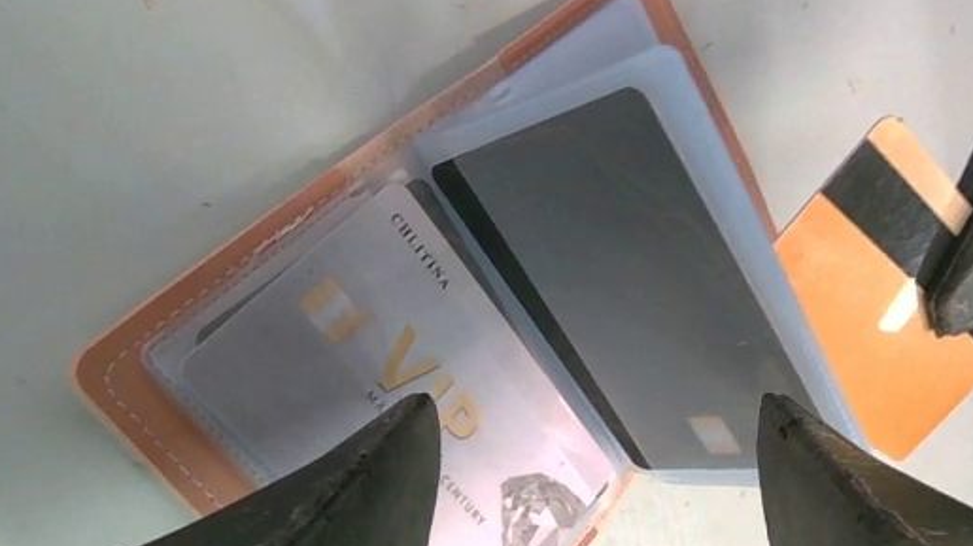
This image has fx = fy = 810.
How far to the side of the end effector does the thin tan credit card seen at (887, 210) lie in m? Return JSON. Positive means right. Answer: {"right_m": 0.056}
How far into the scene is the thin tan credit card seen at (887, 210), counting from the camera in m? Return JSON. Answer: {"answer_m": 0.158}
